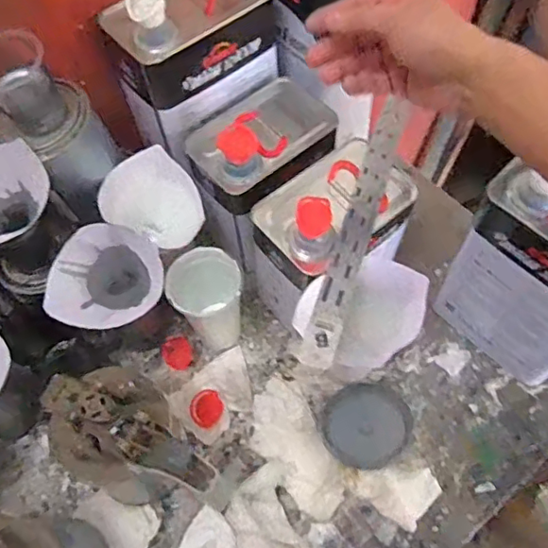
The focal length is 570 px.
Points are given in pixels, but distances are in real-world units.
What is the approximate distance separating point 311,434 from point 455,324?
0.768 feet

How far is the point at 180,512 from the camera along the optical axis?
2.129 feet

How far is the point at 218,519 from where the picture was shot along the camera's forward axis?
2.009 ft

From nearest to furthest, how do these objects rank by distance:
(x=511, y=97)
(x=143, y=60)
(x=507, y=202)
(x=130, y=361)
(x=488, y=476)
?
(x=511, y=97) → (x=507, y=202) → (x=143, y=60) → (x=488, y=476) → (x=130, y=361)

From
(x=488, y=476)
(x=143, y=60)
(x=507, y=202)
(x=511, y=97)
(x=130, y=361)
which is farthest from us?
(x=130, y=361)

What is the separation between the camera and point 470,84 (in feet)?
1.28

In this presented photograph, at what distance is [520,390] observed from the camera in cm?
70.0

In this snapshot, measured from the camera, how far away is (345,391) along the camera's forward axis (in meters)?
0.69

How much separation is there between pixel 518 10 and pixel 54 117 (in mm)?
737

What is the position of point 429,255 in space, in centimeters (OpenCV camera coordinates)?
(21.6, -2.6, 78.7)

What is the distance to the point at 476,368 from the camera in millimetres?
714

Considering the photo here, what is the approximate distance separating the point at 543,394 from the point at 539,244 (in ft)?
0.86

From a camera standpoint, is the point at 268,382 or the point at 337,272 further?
the point at 268,382

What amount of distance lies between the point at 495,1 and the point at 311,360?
2.381ft

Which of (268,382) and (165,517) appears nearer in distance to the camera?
(165,517)

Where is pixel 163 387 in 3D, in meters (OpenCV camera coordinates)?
(-0.139, 0.144, 0.718)

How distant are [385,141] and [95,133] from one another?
0.33m

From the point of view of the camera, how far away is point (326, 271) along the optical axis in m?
0.57

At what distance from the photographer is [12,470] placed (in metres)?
0.69

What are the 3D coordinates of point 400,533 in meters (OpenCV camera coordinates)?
(0.140, 0.287, 0.629)

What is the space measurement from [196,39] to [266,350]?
381 mm

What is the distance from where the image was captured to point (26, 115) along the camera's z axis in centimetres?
57.7

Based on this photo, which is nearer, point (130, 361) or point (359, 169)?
point (359, 169)
